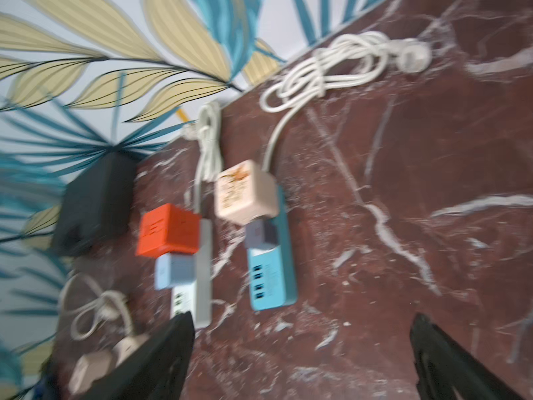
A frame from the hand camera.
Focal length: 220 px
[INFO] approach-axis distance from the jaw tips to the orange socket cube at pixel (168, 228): 19.9 cm.
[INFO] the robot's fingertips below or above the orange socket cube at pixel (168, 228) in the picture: Below.
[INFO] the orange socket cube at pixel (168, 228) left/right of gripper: Left.
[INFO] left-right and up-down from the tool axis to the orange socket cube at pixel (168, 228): Left 18.3 cm, then down 8.9 cm.
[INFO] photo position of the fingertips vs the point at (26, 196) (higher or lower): Lower.
